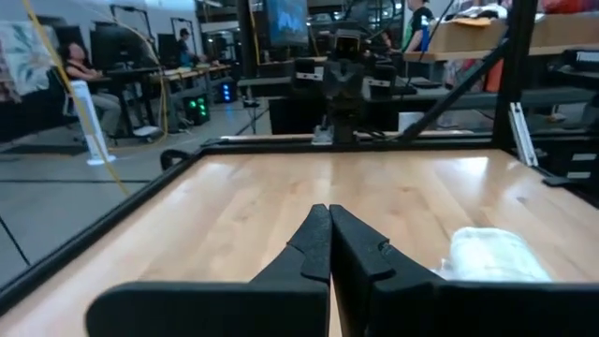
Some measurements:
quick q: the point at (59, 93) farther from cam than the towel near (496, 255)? yep
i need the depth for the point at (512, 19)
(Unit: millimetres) 598 millimetres
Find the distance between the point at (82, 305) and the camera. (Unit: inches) 12.4 inches
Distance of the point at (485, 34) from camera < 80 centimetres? nope
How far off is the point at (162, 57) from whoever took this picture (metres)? 4.019 metres
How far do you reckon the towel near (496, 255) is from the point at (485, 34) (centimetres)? 192.9 centimetres
